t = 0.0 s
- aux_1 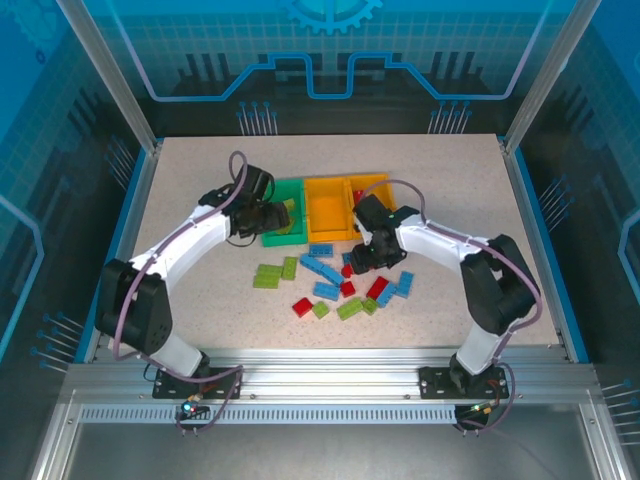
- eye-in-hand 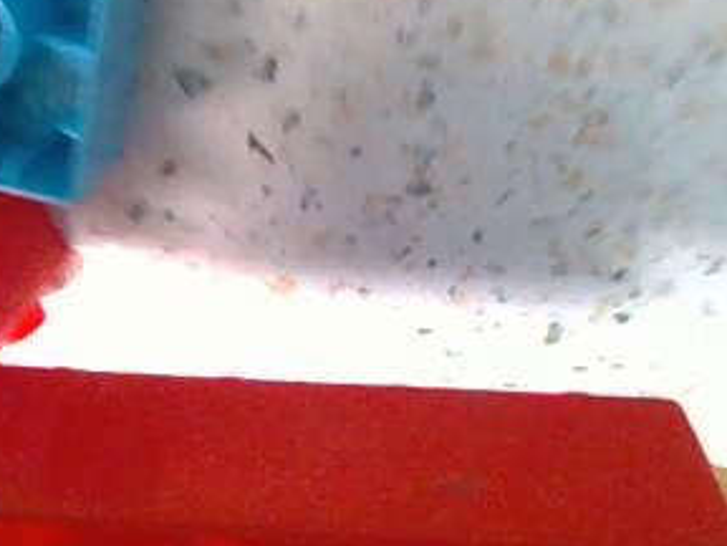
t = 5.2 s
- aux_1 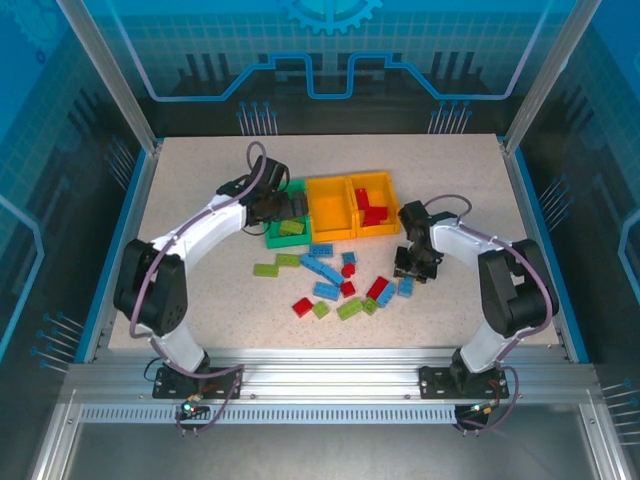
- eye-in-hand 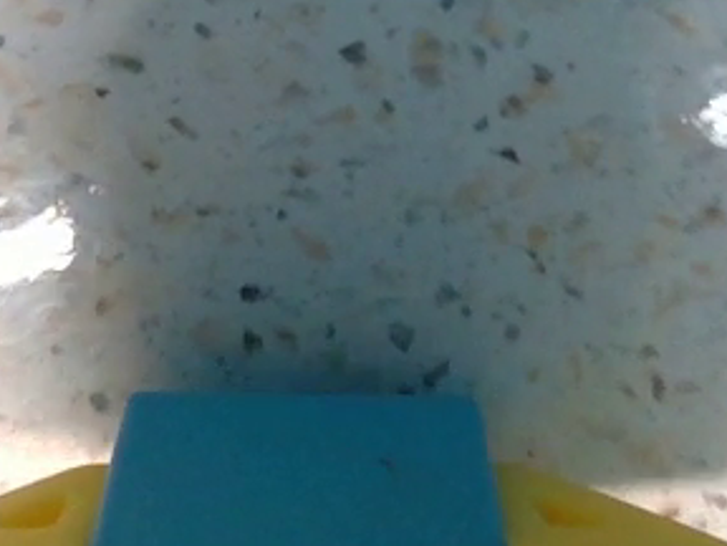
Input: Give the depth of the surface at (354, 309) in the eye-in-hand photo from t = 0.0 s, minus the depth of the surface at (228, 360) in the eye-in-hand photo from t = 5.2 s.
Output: 1.4 inches
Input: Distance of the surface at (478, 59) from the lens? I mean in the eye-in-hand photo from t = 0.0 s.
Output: Roughly 4.7 inches
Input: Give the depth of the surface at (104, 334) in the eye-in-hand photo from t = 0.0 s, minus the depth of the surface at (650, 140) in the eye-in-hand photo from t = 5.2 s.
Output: 2.1 inches
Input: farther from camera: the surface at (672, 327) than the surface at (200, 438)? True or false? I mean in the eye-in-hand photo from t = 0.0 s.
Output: True
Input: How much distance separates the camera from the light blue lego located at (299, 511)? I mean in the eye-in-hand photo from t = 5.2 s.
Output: Roughly 3.1 inches
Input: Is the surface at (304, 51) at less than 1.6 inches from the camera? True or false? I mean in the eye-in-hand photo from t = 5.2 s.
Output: False
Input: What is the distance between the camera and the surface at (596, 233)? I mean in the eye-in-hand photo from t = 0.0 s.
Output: Roughly 5.1 inches
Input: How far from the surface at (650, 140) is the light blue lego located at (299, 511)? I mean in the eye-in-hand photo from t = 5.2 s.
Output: Roughly 1.6 inches
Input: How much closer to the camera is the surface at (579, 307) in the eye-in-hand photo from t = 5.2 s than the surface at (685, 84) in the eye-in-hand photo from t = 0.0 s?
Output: 1.2 inches
